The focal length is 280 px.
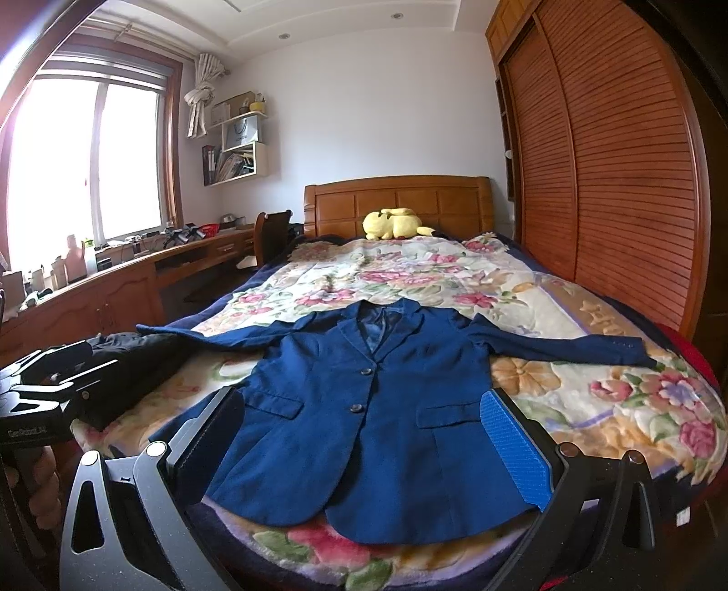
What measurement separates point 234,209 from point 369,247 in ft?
4.49

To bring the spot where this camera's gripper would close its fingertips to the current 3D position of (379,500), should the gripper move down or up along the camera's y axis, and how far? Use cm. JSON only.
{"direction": "down", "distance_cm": 15.7}

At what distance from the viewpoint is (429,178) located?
1.86 m

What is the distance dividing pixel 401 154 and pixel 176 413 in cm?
209.5

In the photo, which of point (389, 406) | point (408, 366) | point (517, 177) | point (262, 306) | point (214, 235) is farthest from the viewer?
point (214, 235)

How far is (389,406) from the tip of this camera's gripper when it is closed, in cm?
30.6

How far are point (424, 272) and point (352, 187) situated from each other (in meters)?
1.10

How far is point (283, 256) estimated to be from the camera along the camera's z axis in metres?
1.69

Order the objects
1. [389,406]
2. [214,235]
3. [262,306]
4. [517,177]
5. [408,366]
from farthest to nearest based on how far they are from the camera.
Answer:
[214,235]
[517,177]
[262,306]
[408,366]
[389,406]

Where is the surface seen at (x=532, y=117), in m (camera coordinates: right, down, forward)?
(0.921, -1.048, 1.049)

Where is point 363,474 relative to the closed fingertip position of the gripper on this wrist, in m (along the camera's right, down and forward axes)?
(-0.001, 0.149, 0.150)

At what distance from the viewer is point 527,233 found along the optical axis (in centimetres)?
145.7

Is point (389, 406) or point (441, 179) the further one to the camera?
point (441, 179)

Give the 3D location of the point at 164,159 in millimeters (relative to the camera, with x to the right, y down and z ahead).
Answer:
(-1433, -1085, 1432)

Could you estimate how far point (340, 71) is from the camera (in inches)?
65.32

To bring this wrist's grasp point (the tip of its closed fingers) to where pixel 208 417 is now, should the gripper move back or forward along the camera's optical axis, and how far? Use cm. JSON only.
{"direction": "back", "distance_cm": 4.8}

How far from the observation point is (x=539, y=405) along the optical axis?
367mm

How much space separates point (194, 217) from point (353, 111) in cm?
150.3

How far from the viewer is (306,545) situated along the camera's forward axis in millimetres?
191

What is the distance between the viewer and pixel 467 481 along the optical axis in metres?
0.25

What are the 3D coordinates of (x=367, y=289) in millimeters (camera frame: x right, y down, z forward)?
(16, -77, 1041)

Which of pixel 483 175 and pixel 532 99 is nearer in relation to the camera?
pixel 532 99

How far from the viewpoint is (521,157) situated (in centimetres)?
134.9

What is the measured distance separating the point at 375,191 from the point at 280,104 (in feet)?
3.80

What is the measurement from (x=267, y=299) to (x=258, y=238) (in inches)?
21.53

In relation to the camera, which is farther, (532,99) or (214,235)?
(214,235)

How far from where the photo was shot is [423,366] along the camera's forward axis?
0.52m
